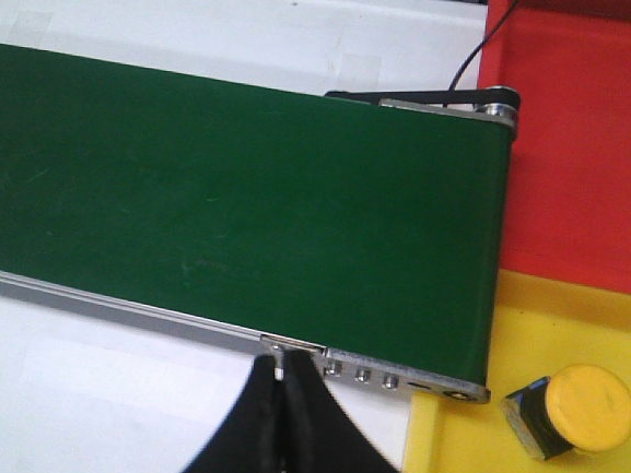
Question: Report fingertip-to-yellow tray located at (467, 458) range. (Unit: m)
Answer: ~0.234 m

Question: what's the in-plane offset to the red tray located at (561, 51) from the tool tip's line
(Unit: m)
Answer: right by 0.209 m / up by 0.067 m

Question: How far to the side of the end effector does the yellow button located at (588, 399) lie? (Unit: m)
Answer: right by 0.136 m

Question: I want to point straight at the yellow button located at (588, 399). In my camera view, up or down?
Answer: down

Question: Along the approach direction, how far must the gripper still advance to reach the red tray located at (561, 51)? (Unit: m)
Answer: ~0.339 m

